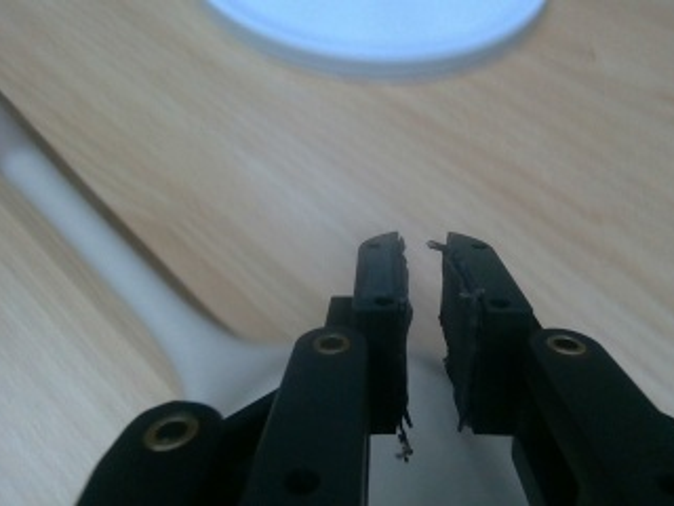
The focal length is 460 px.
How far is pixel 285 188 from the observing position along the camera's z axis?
0.186 meters

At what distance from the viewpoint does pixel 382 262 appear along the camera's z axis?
0.093 m

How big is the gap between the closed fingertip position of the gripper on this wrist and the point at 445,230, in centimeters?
7.3

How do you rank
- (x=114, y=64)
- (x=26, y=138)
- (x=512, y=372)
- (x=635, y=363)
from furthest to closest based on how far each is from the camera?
(x=114, y=64), (x=26, y=138), (x=635, y=363), (x=512, y=372)

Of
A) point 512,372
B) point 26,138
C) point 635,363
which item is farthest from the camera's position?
point 26,138

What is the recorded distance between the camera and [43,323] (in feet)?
0.523

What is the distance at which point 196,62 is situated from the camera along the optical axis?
21.8 centimetres

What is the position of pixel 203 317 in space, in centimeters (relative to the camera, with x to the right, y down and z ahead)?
(-4.5, 2.2, 16.0)

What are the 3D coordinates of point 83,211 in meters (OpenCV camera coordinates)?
(-0.094, -0.015, 0.179)

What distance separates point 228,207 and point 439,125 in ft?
0.325

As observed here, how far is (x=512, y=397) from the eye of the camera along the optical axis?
7.6 centimetres

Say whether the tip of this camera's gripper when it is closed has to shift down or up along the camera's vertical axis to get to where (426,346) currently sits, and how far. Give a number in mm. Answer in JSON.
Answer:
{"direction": "down", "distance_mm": 25}

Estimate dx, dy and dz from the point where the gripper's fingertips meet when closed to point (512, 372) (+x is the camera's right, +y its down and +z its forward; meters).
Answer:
(0.011, 0.014, -0.036)

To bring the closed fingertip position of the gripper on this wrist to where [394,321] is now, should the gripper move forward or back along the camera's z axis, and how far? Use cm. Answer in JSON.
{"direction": "back", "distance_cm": 3.4}

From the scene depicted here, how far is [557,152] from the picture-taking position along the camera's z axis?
7.76 inches

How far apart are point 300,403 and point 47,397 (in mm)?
124

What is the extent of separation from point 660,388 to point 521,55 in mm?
169

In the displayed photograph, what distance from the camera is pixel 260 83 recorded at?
0.213 metres

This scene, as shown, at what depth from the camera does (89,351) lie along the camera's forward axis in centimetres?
15.5

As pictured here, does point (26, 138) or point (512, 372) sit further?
point (26, 138)

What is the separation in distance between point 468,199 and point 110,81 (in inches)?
6.52

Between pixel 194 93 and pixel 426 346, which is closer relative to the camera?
pixel 426 346

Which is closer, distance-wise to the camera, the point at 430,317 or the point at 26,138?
the point at 430,317

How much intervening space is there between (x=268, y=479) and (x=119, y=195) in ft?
0.527

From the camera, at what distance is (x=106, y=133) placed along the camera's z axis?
0.197 metres

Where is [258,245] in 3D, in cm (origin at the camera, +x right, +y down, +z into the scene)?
(-2.9, -0.3, 17.4)

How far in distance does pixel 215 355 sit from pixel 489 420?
9.9cm
